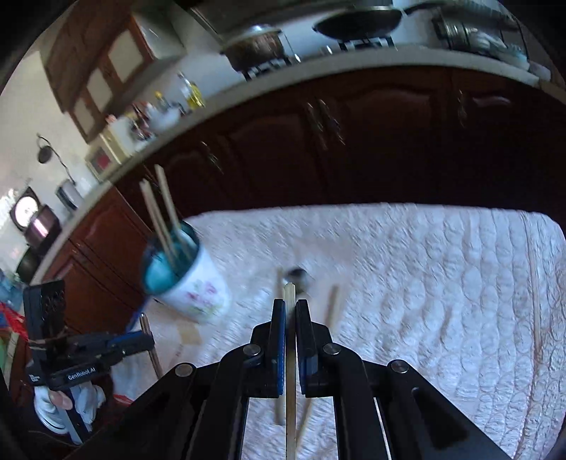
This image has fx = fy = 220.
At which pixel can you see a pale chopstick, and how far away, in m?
[290, 389], 0.102 meters
